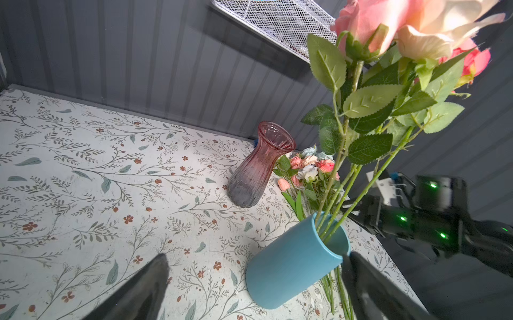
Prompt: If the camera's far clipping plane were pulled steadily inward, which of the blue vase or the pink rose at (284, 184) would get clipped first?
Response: the pink rose

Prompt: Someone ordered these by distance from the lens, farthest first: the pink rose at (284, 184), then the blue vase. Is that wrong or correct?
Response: correct

